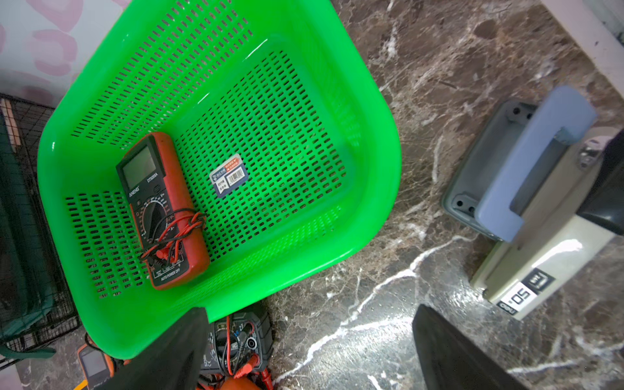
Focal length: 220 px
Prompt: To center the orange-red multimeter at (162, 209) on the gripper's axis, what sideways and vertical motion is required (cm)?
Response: 19 centimeters to the left; 5 centimeters down

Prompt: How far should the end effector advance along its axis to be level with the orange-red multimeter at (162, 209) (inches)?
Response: 7 inches

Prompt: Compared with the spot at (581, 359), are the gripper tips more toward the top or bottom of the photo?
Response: top

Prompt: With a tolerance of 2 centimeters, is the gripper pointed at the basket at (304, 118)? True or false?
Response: false

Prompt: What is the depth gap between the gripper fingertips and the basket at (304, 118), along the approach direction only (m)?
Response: 0.19 meters

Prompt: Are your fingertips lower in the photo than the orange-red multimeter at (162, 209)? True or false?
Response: true

